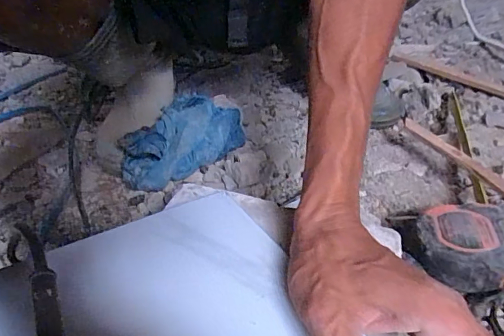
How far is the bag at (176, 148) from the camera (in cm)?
53.7
